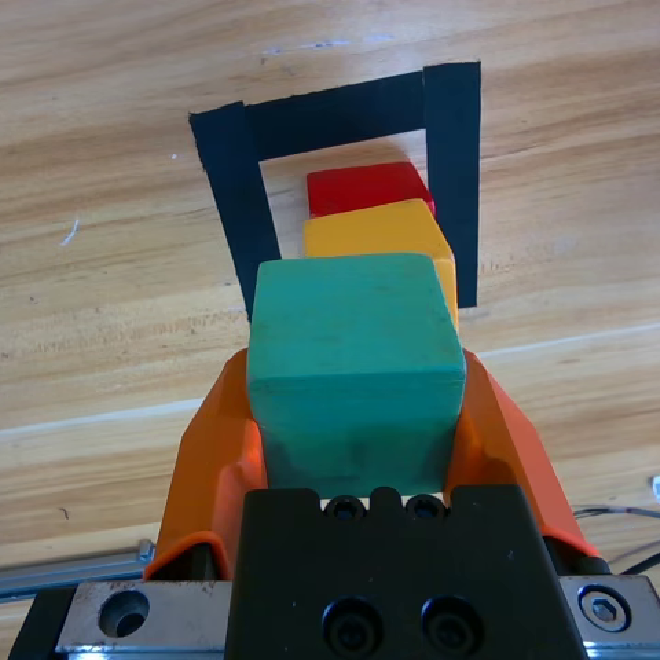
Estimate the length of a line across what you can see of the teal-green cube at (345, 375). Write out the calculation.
Real span ~ 4.1 cm
Edges: (247, 381), (463, 370)
Span in the image = sqrt((463 - 247)**2 + (381 - 370)**2) = 216 px
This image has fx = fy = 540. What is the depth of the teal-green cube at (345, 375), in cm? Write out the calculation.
Depth = focal length * real span / span in the image = 540 * 4.1 / 216 = 10.2 cm
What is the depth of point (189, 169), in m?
0.20
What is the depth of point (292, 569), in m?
0.07
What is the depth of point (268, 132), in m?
0.19
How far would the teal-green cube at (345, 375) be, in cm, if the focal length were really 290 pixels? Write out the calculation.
Depth = focal length * real span / span in the image = 290 * 4.1 / 216 = 5.5 cm
